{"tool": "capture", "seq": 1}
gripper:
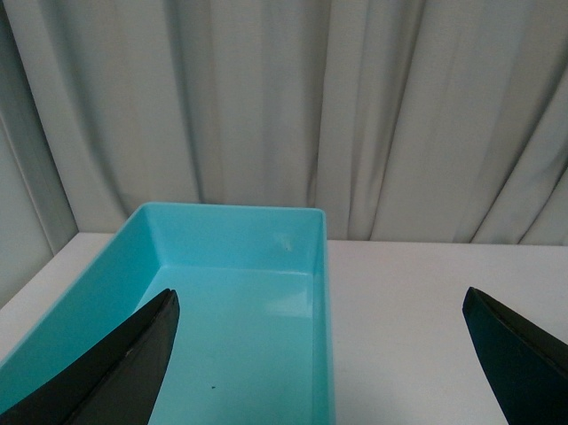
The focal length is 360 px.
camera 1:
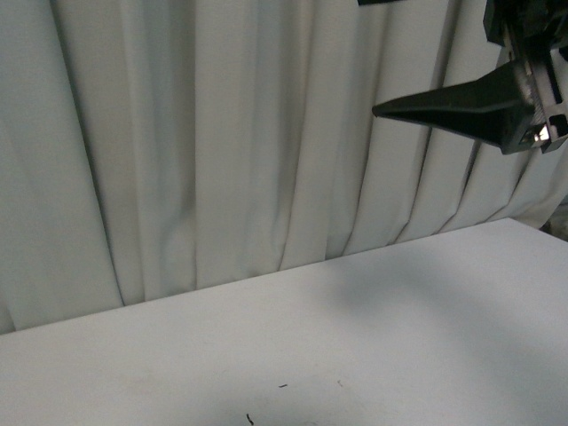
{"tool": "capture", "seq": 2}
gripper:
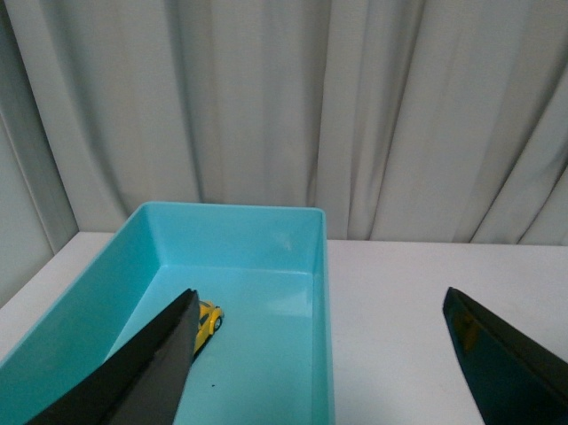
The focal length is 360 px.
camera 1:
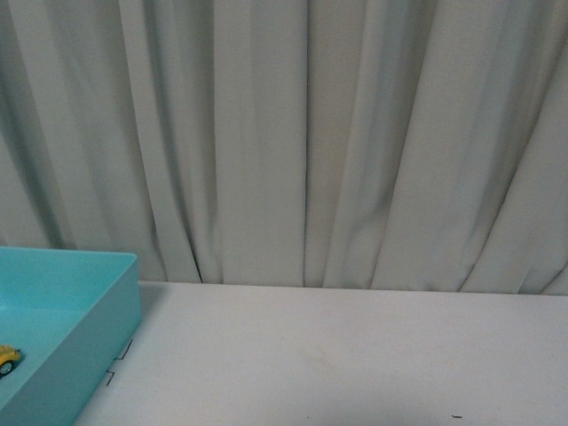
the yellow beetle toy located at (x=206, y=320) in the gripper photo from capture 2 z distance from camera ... 0.383 m
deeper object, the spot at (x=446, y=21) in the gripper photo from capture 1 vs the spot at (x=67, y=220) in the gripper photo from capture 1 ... the spot at (x=67, y=220) in the gripper photo from capture 1
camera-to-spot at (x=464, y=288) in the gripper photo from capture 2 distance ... 0.484 m
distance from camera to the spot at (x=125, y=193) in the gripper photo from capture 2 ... 0.535 m
